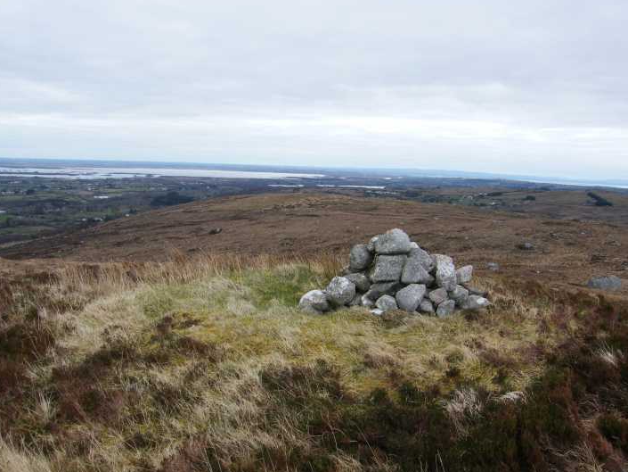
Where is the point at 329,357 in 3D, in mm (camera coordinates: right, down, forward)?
(247, 1996, 6659)

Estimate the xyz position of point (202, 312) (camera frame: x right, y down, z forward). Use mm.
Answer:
(-2510, 1730, 9096)

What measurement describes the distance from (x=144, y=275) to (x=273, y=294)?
480cm

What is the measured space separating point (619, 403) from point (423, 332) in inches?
126

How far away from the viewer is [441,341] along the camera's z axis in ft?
24.3

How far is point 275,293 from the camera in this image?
35.4 ft

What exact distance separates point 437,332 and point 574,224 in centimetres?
2769

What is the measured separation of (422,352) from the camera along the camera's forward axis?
691 centimetres

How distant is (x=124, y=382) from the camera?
5902 mm

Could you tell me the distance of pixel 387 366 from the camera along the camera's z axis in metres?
6.24

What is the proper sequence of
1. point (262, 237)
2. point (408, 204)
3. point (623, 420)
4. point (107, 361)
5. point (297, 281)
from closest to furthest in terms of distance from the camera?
point (623, 420) → point (107, 361) → point (297, 281) → point (262, 237) → point (408, 204)

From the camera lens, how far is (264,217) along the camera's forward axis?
4581 cm

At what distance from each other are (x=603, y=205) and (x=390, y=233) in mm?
74841

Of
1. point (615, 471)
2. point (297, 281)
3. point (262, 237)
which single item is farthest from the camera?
point (262, 237)

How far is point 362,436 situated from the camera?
14.5 feet

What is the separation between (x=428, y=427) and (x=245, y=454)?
80.5 inches

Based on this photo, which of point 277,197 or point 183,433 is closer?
point 183,433

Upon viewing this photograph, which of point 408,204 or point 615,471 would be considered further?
point 408,204

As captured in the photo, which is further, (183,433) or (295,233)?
(295,233)

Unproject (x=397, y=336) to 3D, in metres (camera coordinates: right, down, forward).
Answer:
(1.59, 1.92, 7.72)

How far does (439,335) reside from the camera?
767 centimetres

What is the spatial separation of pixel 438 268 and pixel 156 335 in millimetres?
6406

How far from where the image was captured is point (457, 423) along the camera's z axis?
181 inches
